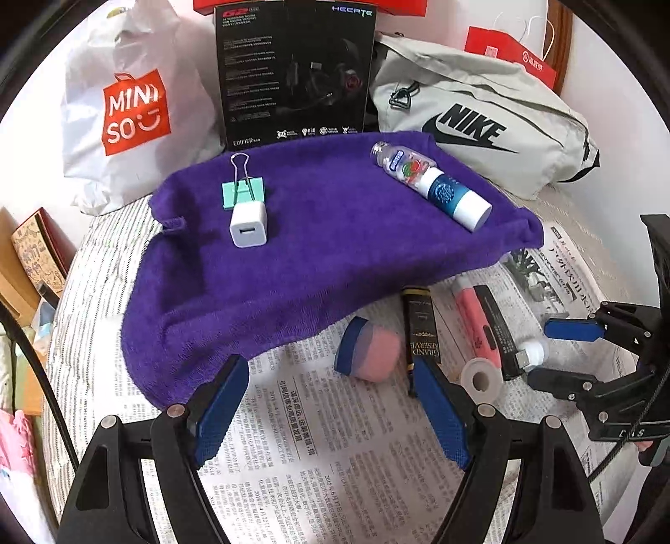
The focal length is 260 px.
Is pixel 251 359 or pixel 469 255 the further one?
pixel 469 255

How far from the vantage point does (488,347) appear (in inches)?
5.78

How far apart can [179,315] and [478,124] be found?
404 mm

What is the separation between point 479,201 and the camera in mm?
206

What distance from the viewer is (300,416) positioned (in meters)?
0.135

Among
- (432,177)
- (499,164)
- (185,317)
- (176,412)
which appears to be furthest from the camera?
(499,164)

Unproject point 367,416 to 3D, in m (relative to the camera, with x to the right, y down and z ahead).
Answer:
(0.021, 0.073, 0.136)

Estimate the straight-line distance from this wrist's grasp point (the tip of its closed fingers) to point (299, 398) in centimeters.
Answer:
3.6

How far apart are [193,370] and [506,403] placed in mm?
203

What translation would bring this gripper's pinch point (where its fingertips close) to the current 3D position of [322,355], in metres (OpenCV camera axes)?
(-0.005, 0.006, 0.028)

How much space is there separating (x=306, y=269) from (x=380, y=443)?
13.0 cm

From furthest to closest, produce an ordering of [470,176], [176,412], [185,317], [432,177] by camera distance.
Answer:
[470,176] → [432,177] → [185,317] → [176,412]

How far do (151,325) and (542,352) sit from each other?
0.259 m

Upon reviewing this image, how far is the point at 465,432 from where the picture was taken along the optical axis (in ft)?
0.203

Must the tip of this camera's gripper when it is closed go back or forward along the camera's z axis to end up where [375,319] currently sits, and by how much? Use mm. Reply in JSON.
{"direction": "forward", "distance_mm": 44}

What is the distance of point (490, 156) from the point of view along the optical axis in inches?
11.05

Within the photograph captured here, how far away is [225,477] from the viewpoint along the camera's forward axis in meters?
0.108

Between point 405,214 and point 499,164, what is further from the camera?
point 499,164

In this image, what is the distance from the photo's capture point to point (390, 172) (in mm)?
270

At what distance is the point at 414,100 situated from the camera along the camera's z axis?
28.9 cm

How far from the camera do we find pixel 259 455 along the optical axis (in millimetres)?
119

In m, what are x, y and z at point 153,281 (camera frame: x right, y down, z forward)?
(-0.114, -0.006, 0.137)

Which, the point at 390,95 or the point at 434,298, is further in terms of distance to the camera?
the point at 390,95

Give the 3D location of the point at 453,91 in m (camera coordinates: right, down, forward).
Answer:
(0.181, -0.296, 0.263)

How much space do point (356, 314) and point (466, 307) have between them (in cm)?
8.2

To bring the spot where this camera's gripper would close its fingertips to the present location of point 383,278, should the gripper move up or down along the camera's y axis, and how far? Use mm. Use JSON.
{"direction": "up", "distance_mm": 42}

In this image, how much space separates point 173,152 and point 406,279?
296 mm
